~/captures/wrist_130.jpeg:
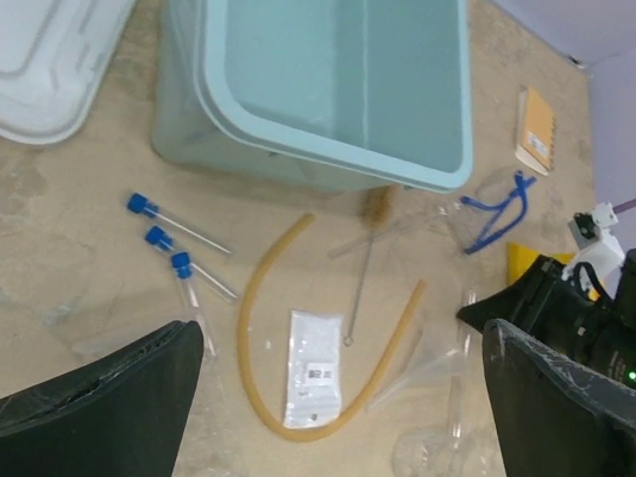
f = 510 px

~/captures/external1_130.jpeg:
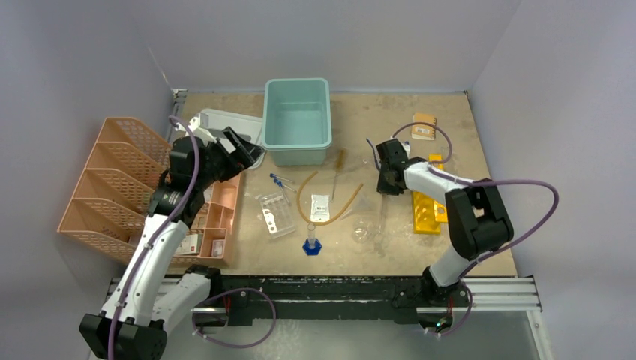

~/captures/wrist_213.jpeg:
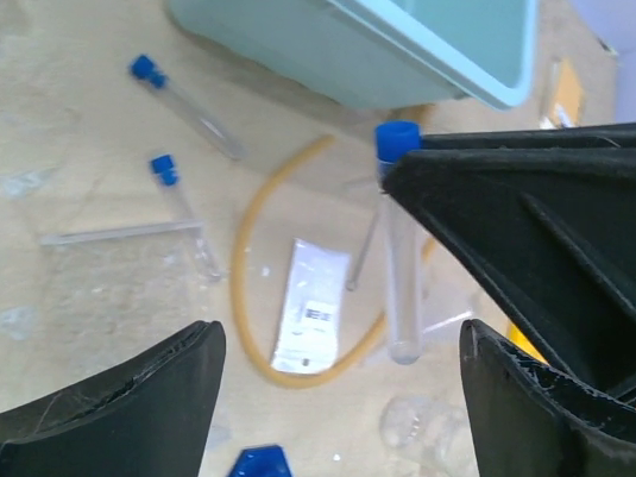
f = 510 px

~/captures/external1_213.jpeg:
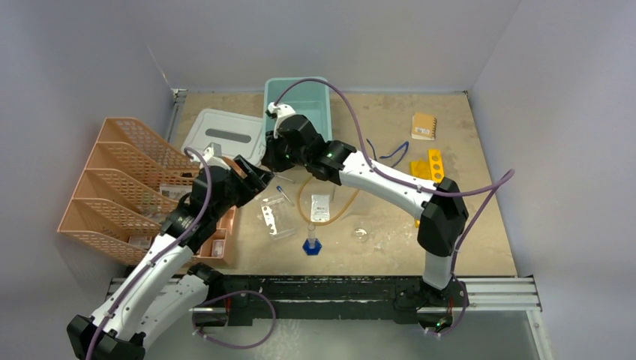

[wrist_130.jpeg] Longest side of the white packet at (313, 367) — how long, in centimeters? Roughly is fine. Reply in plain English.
I'd put the white packet at (313, 367) at 10 cm.
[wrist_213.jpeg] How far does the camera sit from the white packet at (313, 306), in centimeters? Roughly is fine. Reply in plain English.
The camera is 39 cm from the white packet at (313, 306).
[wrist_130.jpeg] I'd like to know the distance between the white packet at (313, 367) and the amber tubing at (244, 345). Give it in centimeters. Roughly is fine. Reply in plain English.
I'd say 7 cm.
